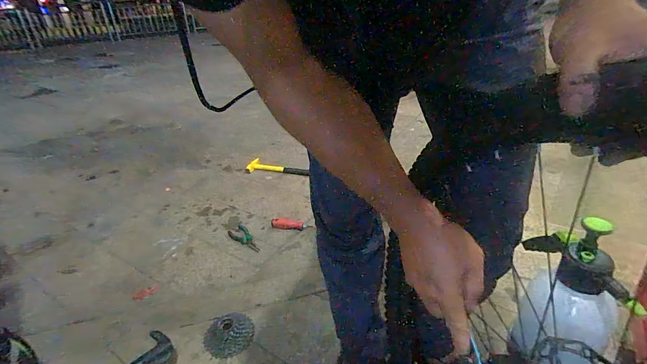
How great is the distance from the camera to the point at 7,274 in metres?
0.986

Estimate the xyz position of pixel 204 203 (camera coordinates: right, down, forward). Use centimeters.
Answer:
(-48.0, 8.7, 133.8)

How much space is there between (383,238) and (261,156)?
124.7 cm

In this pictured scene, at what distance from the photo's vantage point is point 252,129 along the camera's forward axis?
193.3 centimetres

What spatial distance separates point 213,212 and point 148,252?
0.271 metres

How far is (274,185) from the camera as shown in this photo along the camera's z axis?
4.588 ft

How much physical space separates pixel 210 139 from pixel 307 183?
778 millimetres

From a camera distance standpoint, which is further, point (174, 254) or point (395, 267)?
point (174, 254)

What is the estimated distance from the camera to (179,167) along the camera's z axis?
165.2cm

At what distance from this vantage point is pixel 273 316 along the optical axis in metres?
0.857

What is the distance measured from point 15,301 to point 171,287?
0.416 metres

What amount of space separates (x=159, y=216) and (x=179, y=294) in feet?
1.541

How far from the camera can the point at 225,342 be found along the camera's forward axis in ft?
2.553

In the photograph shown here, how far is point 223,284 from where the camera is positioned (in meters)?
0.946

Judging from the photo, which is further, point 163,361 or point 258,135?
point 258,135

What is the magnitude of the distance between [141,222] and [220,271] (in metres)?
0.502

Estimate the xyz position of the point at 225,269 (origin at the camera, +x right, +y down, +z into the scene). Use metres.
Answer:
(-0.295, 0.262, 0.999)

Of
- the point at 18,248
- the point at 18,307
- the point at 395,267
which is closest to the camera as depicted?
the point at 395,267

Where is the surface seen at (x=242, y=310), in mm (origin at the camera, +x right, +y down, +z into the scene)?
(-209, 330, 864)

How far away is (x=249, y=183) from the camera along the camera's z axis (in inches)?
56.15

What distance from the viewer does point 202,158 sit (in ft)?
5.495

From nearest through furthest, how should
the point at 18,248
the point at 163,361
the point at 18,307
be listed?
the point at 163,361 → the point at 18,307 → the point at 18,248

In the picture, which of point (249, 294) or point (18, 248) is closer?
point (249, 294)
